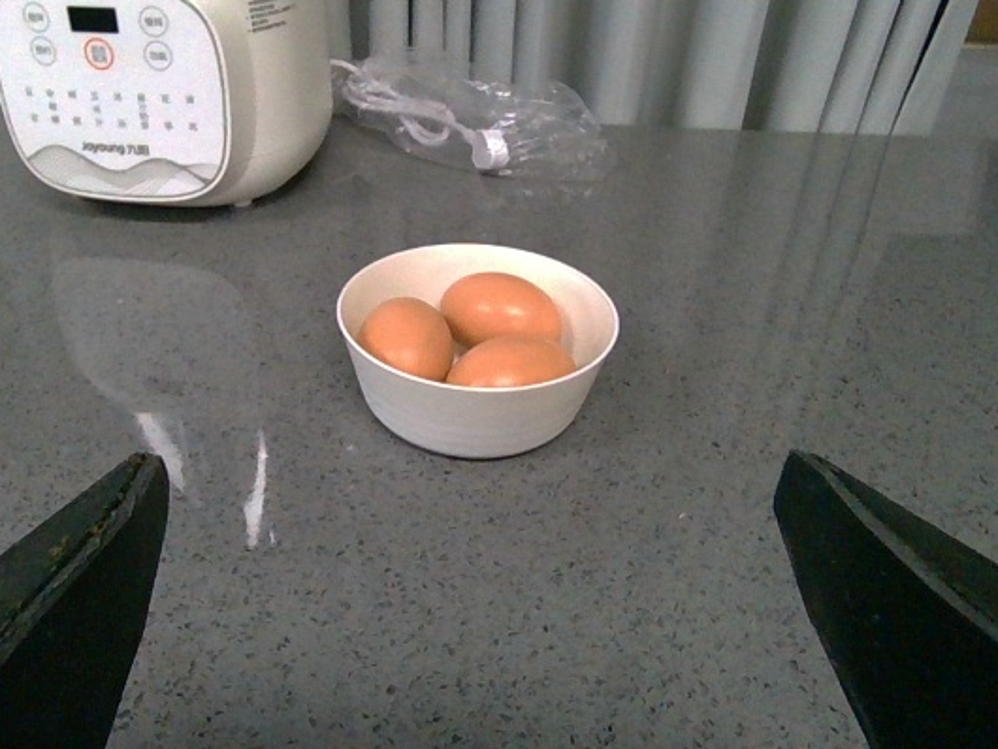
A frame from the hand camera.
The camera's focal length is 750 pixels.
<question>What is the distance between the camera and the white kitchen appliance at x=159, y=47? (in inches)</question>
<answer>17.0in</answer>
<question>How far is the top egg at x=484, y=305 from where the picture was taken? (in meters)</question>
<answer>0.340m</answer>
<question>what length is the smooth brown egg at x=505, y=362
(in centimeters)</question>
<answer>4.7cm</answer>
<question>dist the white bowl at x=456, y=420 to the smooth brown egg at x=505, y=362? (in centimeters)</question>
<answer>3.0cm</answer>
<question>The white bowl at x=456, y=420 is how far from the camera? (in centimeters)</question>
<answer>28.6cm</answer>
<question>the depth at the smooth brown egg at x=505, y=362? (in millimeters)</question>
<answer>292mm</answer>
